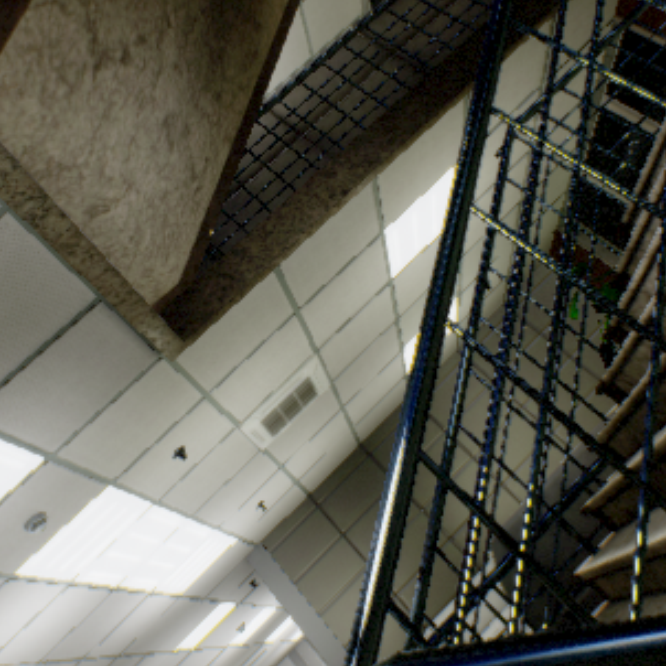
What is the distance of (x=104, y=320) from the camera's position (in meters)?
4.03

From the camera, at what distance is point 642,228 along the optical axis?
3829mm

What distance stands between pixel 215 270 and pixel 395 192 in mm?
1715

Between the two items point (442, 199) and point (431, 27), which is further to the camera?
point (442, 199)

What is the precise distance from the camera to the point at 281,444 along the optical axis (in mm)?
7936

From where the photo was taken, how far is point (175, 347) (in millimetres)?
4651

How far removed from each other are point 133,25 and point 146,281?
1613mm

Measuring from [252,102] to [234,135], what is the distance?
0.38 metres

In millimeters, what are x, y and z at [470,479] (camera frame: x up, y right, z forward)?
(-1891, 1794, 10170)

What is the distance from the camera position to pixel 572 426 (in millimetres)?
1715

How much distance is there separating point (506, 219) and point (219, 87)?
4.55 meters

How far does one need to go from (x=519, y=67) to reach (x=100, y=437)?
14.3ft

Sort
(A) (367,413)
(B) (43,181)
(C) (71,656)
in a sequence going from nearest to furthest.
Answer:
(B) (43,181)
(C) (71,656)
(A) (367,413)

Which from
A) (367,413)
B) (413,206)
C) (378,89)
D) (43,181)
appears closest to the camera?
(43,181)

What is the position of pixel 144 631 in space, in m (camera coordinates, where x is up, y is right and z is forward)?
(-3.63, -2.39, 9.08)

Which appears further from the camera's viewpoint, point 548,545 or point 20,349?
point 548,545

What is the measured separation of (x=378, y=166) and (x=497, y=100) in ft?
5.17

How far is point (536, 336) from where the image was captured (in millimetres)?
10738

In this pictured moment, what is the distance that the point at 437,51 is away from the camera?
558cm

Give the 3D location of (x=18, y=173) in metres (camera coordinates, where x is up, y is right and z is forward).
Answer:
(0.67, -1.31, 2.73)

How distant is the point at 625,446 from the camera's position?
385cm

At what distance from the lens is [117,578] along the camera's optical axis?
713 cm
